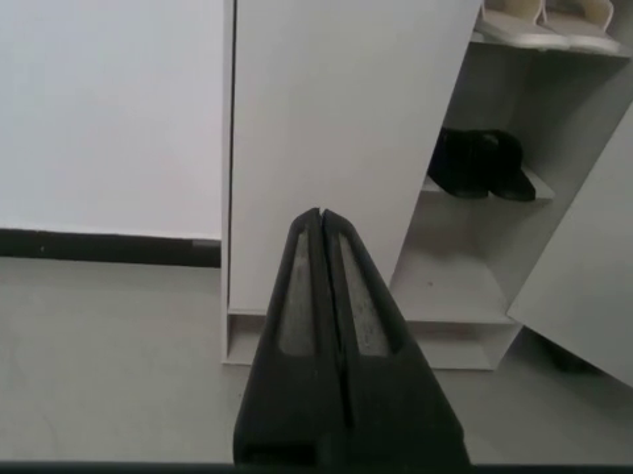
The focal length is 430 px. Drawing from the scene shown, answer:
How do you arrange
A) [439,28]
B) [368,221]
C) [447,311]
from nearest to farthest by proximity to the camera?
[439,28]
[368,221]
[447,311]

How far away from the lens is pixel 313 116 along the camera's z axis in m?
0.461

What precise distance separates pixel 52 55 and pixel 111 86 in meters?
0.092

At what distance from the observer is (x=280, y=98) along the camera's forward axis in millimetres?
441

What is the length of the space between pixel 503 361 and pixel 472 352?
7.6cm

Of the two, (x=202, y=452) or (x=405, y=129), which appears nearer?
(x=405, y=129)

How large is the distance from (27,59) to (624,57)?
0.817 metres

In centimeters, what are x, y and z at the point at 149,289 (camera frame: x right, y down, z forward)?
(-32.5, 10.1, 81.4)

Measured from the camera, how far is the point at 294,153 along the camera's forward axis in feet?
1.584

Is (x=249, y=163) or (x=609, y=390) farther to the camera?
(x=609, y=390)

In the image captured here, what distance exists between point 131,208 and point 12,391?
0.358 meters

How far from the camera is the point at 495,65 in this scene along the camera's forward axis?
73.3 cm

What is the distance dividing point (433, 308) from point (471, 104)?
14.08 inches

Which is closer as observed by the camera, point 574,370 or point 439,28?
point 439,28

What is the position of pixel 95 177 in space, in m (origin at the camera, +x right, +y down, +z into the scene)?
(-0.399, -0.108, 0.751)

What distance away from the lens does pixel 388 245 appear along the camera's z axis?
0.594 m

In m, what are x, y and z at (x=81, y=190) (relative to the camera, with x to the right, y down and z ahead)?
(-0.432, -0.086, 0.761)

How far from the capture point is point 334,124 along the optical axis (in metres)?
0.471

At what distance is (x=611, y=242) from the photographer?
1.934 feet

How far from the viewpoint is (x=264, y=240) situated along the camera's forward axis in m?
0.550

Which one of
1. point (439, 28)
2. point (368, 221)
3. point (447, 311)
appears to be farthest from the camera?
point (447, 311)

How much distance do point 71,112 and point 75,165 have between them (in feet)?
0.316

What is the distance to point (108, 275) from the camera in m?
0.820
